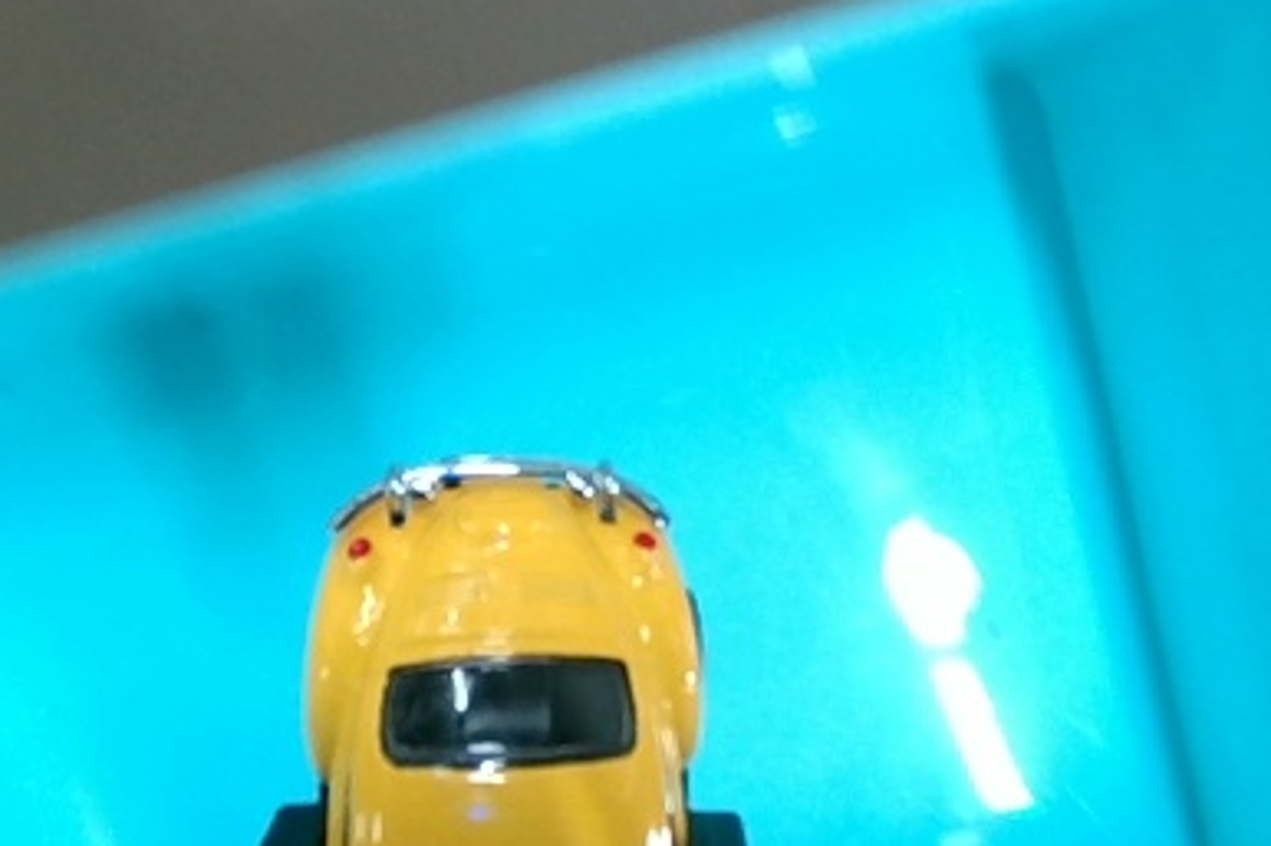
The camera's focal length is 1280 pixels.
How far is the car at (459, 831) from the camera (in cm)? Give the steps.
True size: about 3.9 cm
Endpoints: (327, 831), (686, 831)
Apparent size = 686 - 327 = 359 px
Distance from the camera = focal length * true size / apparent size = 1280 * 3.9 / 359 = 13.9 cm
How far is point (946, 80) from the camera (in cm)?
28.2
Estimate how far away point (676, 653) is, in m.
0.148
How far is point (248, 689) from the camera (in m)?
0.297
